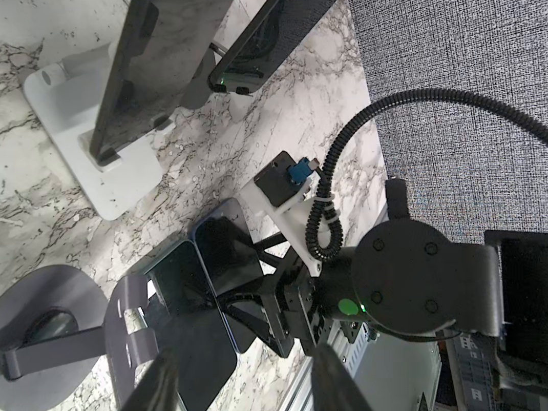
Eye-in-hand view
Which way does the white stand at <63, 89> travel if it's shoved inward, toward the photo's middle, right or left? right
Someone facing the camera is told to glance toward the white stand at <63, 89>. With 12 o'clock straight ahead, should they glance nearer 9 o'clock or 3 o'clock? 3 o'clock
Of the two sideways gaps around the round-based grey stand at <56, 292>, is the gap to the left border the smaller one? yes
